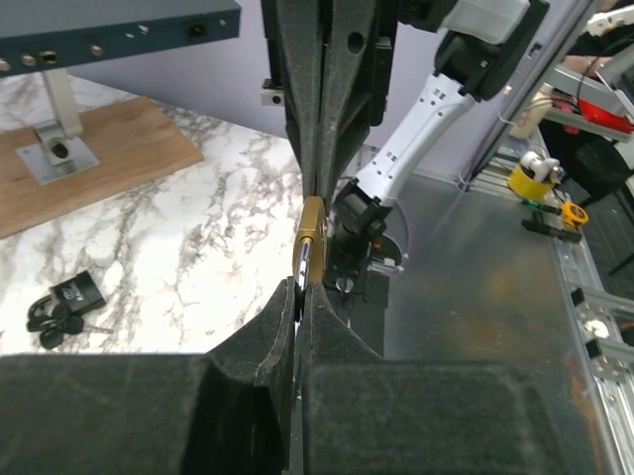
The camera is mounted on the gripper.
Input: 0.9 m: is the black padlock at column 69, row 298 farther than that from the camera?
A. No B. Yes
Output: A.
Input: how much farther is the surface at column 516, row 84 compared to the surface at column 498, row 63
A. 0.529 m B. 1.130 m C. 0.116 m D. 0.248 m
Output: D.
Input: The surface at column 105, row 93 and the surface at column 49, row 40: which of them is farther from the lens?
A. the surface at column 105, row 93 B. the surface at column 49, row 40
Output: A.
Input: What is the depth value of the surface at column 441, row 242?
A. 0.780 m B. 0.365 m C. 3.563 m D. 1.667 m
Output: A.
